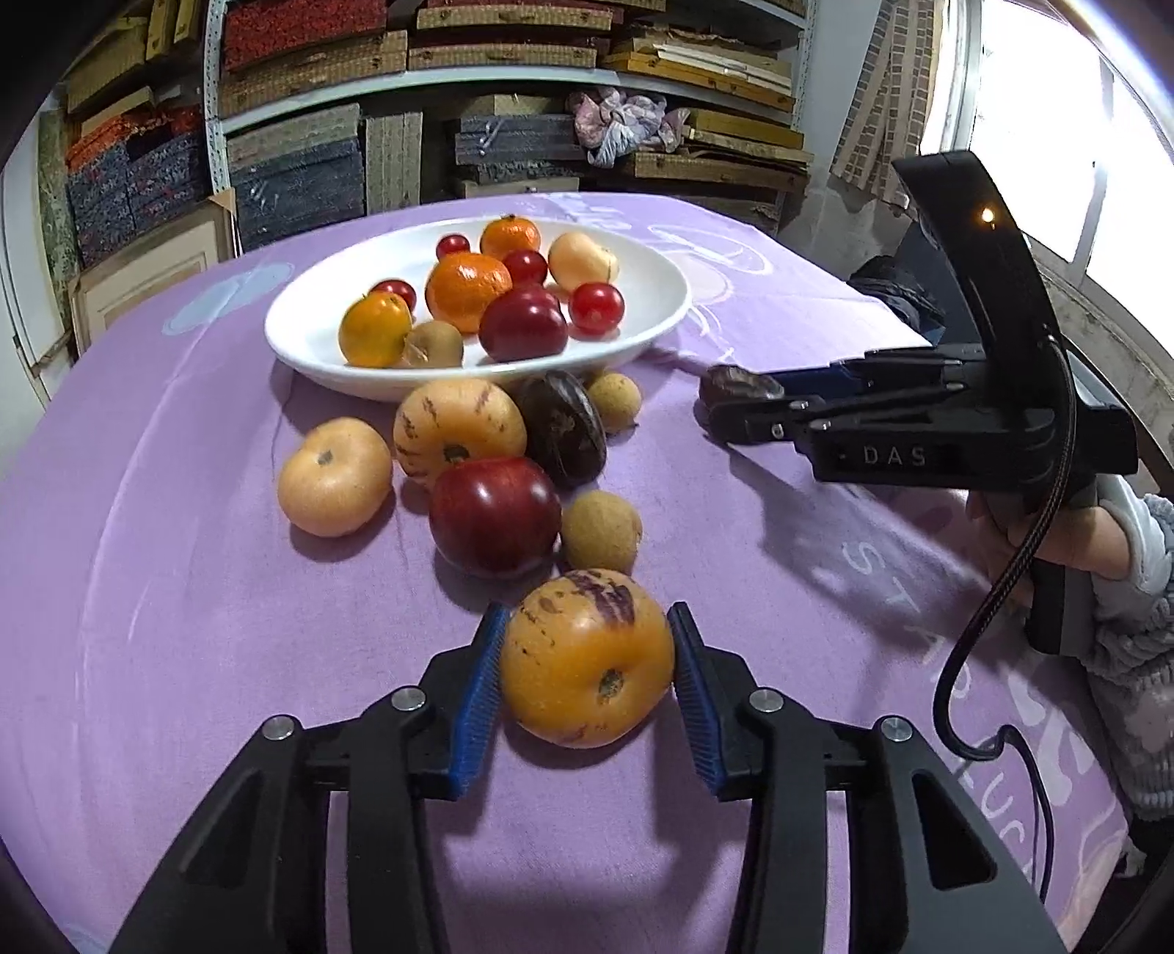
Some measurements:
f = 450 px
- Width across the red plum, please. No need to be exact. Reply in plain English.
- Something like 4 centimetres.
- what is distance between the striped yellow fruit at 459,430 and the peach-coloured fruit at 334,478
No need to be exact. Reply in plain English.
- About 5 centimetres apart.
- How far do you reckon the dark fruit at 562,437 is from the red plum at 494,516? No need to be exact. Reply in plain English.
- They're about 4 centimetres apart.
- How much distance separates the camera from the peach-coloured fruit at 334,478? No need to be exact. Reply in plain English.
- 13 centimetres.
